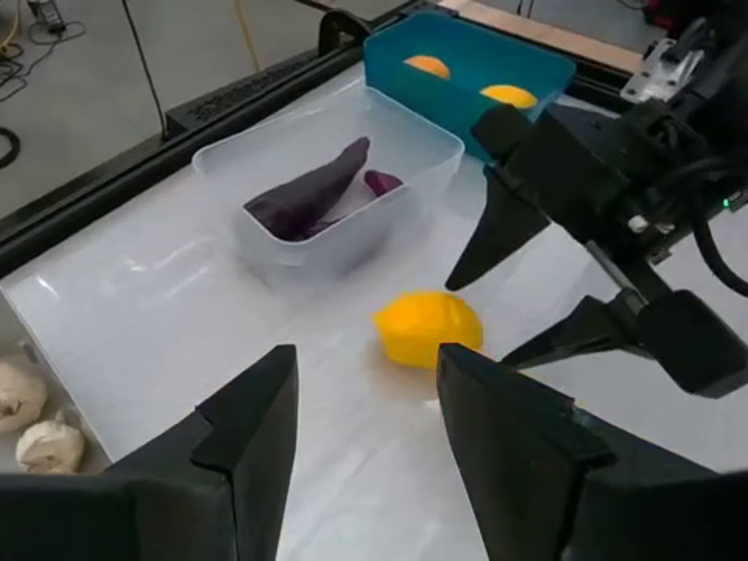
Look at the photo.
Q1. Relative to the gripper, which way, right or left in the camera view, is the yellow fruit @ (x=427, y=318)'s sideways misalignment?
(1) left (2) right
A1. 2

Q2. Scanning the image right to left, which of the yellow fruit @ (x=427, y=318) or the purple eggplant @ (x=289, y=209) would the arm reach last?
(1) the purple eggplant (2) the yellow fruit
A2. 1

